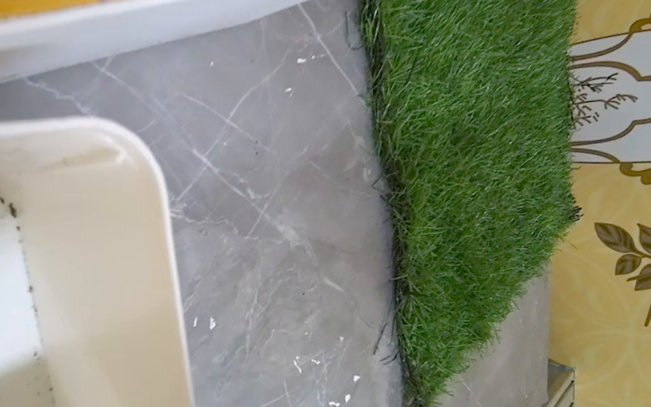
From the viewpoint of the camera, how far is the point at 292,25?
238mm

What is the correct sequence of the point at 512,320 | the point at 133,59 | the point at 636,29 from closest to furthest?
the point at 133,59 → the point at 512,320 → the point at 636,29

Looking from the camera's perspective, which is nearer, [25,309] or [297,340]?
[25,309]

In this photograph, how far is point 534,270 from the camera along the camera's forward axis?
46.6 cm

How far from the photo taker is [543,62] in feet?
1.485

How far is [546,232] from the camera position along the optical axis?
48.1cm

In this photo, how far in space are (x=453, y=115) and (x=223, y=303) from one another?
0.211 m

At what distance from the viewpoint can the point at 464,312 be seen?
36.5 cm

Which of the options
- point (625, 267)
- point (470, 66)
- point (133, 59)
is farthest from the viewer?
point (625, 267)

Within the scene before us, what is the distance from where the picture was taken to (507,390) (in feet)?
1.593

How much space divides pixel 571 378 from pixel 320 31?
569mm

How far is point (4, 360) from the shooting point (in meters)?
0.134

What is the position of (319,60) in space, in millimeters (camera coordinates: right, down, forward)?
(-6, -69, 255)

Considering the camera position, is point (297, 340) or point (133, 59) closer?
point (133, 59)

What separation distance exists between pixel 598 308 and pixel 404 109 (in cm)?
45.5

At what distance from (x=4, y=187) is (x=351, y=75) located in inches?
7.59

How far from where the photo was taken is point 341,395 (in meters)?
0.279

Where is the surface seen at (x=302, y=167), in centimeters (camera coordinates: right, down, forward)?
(-1.4, -1.7, 24.7)

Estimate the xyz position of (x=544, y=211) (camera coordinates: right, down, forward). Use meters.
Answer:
(0.195, 0.010, 0.476)

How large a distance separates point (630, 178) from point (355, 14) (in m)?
0.439

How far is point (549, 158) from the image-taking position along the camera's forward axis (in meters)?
0.485

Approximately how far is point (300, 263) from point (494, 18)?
0.243 meters

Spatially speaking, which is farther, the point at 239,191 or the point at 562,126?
the point at 562,126
